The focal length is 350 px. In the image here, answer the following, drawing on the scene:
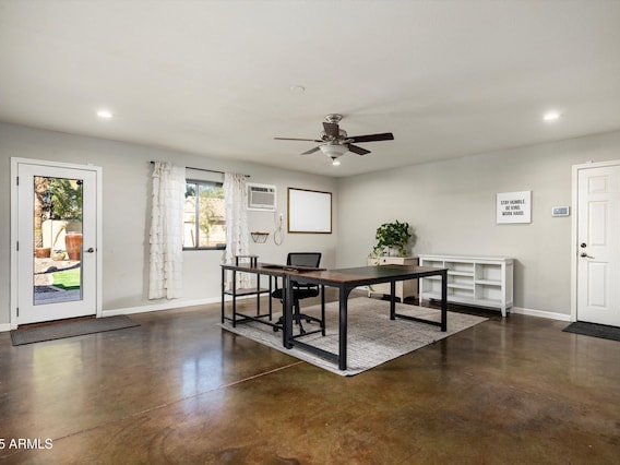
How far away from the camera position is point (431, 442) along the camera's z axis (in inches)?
78.5

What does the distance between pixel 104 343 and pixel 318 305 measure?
9.94ft

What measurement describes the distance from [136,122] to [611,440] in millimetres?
5172

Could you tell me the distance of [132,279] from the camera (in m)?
5.38

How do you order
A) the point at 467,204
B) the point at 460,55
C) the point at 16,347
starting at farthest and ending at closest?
1. the point at 467,204
2. the point at 16,347
3. the point at 460,55

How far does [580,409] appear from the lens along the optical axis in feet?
7.64

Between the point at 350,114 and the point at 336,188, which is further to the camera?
the point at 336,188

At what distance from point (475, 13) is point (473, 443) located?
2563 mm

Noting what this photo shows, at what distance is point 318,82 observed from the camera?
123 inches

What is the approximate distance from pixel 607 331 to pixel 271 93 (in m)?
4.82

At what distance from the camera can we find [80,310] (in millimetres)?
4954

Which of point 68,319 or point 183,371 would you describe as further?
point 68,319

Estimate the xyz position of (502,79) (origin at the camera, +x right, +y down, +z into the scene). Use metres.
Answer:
(1.67, -1.33, 2.99)

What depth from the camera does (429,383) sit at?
9.11ft

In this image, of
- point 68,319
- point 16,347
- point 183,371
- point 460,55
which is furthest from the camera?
point 68,319

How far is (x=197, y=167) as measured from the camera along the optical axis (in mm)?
6001

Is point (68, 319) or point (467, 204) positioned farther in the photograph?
point (467, 204)

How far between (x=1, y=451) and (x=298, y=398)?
1.70 metres

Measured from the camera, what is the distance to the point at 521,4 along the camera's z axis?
204cm

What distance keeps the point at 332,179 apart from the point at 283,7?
239 inches

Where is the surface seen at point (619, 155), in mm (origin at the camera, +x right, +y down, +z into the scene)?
(3969, -986, 4355)

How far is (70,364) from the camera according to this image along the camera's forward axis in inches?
130

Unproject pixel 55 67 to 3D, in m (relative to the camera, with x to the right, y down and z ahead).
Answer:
(-2.07, -1.35, 2.96)
